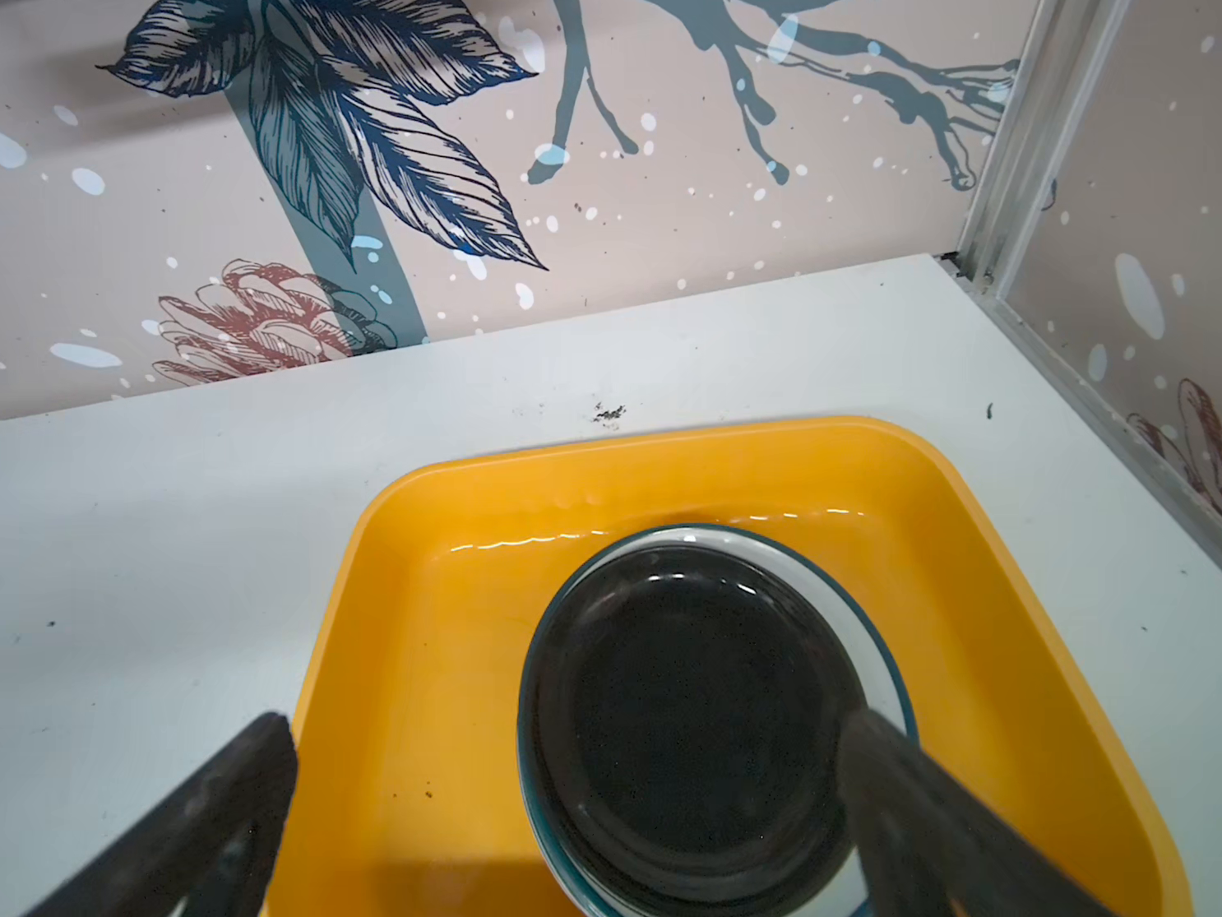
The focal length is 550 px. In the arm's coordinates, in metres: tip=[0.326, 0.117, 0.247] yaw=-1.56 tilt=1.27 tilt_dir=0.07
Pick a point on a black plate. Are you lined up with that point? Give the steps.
Black plate: pixel (689, 678)
Spot straight below the gripper: (655, 907)
Error right in the image ~ 0.026 m
Error up in the image ~ 0.082 m
Image right, in the arm's axes = (cos(yaw), sin(yaw)) = (cos(-1.56), sin(-1.56)) = (0.011, -1.000)
Image up, in the arm's axes = (-sin(yaw), cos(yaw)) = (1.000, 0.011)
Move = error right * image right + error up * image up = 0.026 * (0.011, -1.000) + 0.082 * (1.000, 0.011) = (0.082, -0.025) m
Goal = tip + move = (0.326, 0.117) + (0.082, -0.025) = (0.408, 0.092) m
Distance to move = sqrt(0.082**2 + (-0.025)**2) = 0.086 m
Lined up (within 0.02 m)? 0.086 >= 0.02, so no
